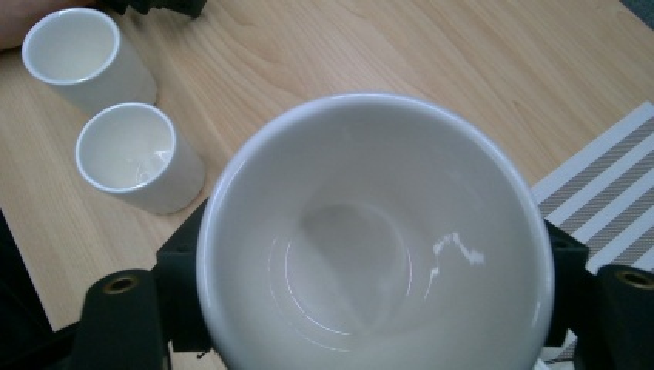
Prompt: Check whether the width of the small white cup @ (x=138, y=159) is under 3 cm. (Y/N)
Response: N

